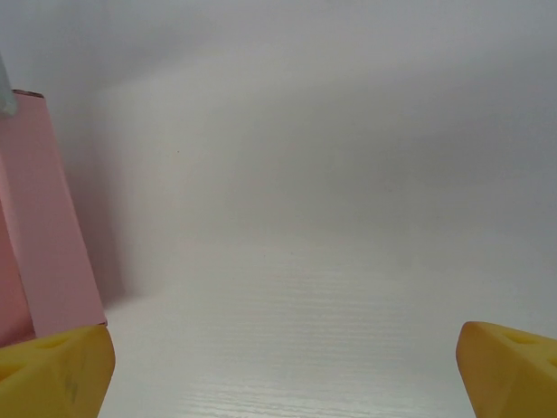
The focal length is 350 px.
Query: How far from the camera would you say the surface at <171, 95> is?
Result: About 25.4 cm
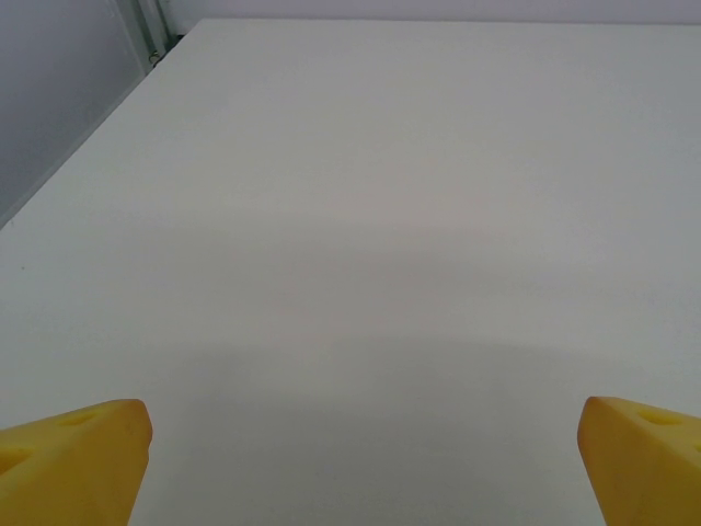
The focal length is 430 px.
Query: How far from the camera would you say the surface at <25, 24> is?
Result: About 31.3 cm
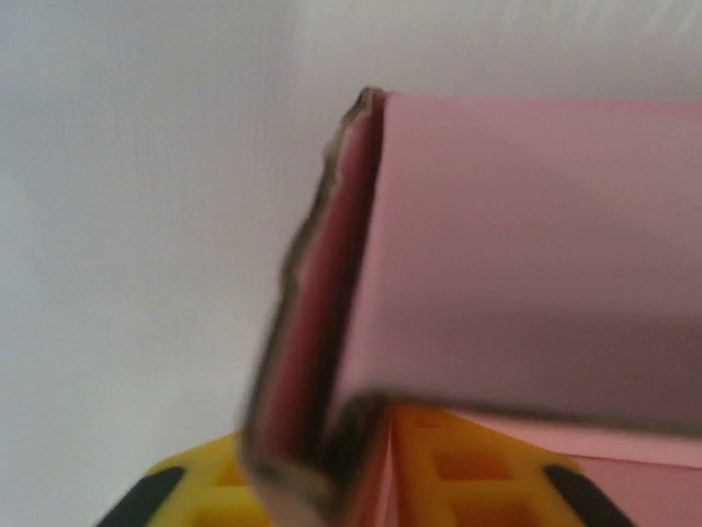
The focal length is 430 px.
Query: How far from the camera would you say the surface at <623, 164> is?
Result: About 8.7 cm
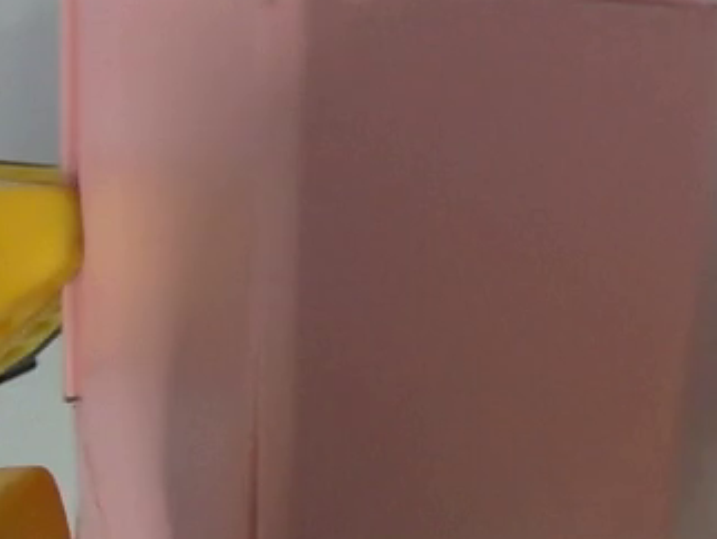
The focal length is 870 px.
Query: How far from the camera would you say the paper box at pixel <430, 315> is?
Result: About 7.3 cm
